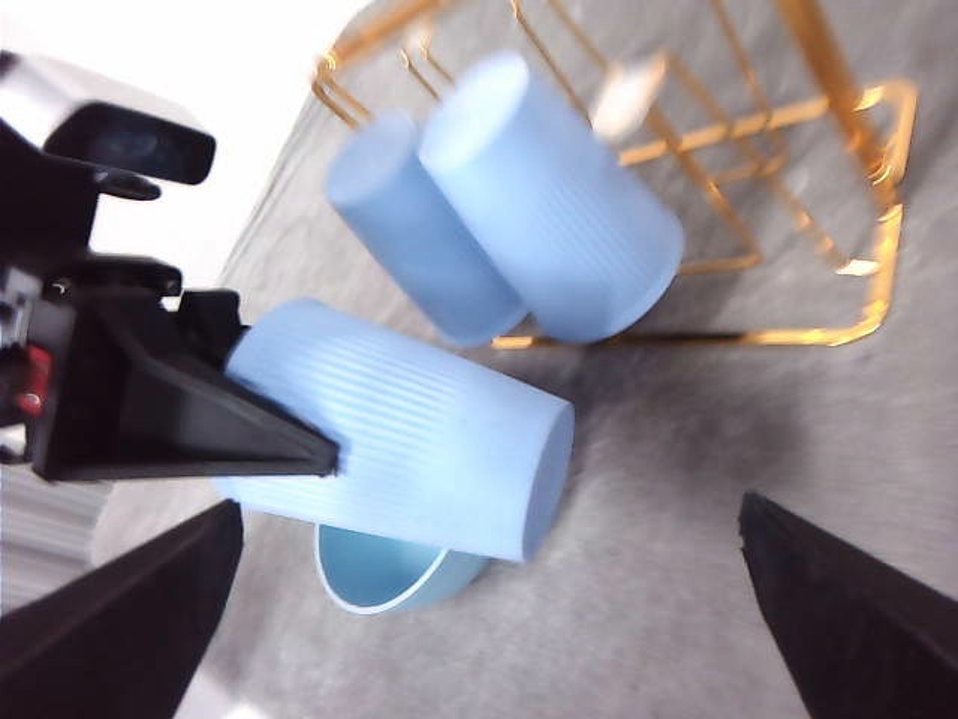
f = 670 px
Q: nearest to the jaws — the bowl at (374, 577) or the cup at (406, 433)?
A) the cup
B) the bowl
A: A) the cup
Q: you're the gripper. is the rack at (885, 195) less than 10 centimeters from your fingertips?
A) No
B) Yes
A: A) No
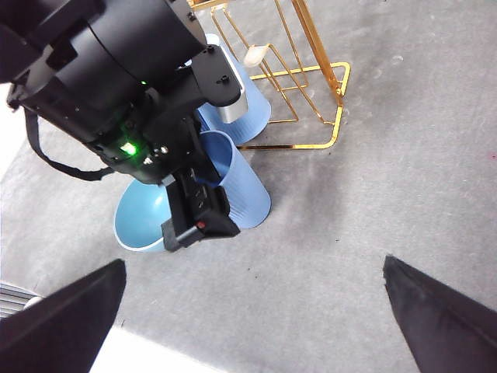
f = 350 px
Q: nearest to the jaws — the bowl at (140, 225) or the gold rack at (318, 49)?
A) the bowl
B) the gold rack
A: B) the gold rack
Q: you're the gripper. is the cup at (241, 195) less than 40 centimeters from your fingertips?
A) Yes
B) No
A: A) Yes
